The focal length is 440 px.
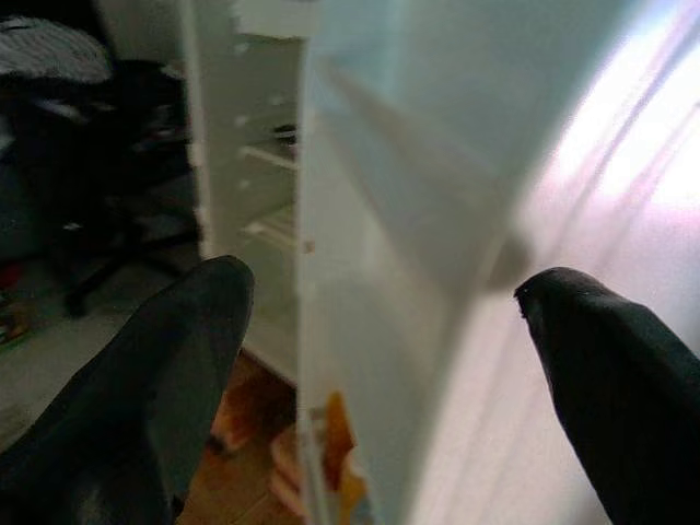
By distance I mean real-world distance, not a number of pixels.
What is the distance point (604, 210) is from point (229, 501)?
0.99 metres

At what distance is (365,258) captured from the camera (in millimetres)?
487

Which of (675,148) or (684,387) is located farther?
(675,148)

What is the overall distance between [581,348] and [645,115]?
5.3cm

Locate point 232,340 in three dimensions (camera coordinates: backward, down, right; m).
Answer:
(-0.089, 0.016, -0.023)

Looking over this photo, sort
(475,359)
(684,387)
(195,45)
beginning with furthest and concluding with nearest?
(195,45) > (475,359) > (684,387)

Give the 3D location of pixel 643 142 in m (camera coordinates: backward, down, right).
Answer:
(-0.095, -0.026, 0.065)

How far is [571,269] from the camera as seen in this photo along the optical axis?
0.317 feet

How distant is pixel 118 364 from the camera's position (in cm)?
6.1

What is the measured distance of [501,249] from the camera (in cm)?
10.8

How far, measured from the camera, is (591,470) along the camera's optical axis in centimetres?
7.8

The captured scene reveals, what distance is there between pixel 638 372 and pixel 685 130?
62 millimetres

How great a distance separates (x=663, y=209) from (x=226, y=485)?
1004 mm

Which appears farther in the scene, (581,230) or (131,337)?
(581,230)

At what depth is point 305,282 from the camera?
508 mm

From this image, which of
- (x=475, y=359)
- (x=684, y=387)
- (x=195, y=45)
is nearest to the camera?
(x=684, y=387)

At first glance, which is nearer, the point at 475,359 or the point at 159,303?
the point at 159,303

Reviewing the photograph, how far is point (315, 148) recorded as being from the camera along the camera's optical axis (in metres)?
0.42

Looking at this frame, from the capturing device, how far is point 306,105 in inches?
15.99

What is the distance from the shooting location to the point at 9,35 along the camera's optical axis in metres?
1.07

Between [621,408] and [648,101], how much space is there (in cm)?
6.4

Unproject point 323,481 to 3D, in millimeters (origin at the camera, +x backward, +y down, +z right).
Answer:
(-552, 279, -31)

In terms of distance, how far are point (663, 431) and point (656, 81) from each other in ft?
0.25
